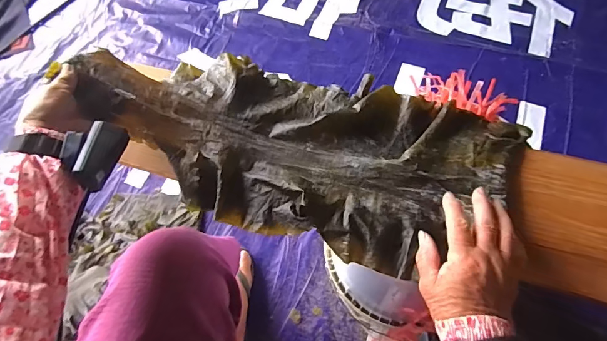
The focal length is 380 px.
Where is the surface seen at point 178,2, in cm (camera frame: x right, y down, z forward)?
(-41.1, -55.3, 125.1)

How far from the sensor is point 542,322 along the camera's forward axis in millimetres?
732

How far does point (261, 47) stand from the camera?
3.686 feet

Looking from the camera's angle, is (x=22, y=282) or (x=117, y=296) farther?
(x=117, y=296)

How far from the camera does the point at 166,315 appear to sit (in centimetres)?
40.4

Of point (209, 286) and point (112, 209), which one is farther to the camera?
point (112, 209)

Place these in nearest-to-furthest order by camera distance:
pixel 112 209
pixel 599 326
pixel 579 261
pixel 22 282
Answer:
pixel 22 282, pixel 579 261, pixel 599 326, pixel 112 209

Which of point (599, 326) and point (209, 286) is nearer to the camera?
point (209, 286)

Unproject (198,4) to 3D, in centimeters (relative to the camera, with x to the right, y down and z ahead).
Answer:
(-34.4, -54.5, 124.4)

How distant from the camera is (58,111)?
0.417 metres

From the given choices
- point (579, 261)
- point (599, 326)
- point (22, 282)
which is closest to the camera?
point (22, 282)

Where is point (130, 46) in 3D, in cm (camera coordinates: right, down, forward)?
(-53.7, -38.6, 119.3)

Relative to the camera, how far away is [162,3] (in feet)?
4.142

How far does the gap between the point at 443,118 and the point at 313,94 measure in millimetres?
169

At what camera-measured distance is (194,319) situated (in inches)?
16.67

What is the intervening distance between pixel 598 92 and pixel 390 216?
916mm

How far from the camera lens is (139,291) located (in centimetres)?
40.4

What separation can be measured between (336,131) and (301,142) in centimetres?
4.7

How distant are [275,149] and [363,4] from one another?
0.893 m

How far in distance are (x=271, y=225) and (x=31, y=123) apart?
0.877 feet

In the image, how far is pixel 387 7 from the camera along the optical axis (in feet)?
3.837

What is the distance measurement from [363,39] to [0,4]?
1194 mm

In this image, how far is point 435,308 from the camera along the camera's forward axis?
35.8 cm
